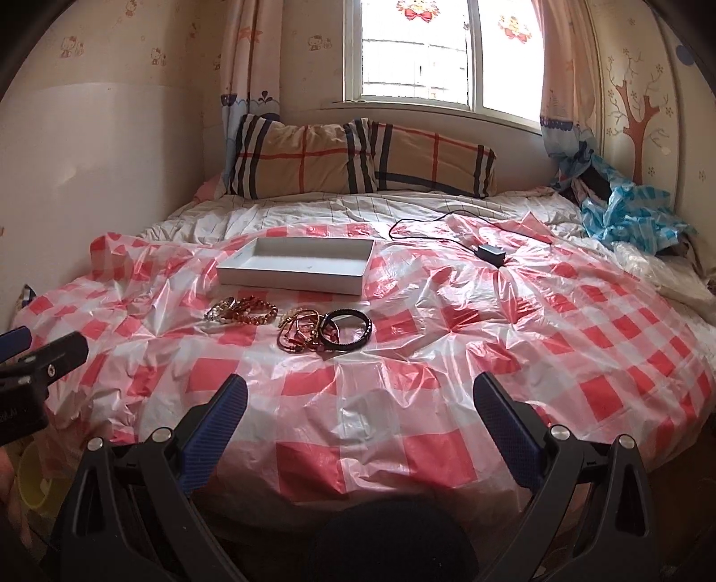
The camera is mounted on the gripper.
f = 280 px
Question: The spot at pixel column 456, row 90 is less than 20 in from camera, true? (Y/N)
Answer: N.

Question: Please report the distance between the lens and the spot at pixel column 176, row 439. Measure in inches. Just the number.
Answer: 2.4

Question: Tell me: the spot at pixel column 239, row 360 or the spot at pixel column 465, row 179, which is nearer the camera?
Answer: spot at pixel column 239, row 360

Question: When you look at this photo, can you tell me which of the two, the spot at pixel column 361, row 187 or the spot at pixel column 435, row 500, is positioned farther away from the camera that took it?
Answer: spot at pixel column 361, row 187

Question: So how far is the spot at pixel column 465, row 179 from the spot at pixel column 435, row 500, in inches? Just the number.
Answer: 48.3

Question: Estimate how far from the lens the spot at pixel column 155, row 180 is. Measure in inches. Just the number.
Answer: 33.3

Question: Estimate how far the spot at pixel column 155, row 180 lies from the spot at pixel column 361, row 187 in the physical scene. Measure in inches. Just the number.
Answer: 35.5

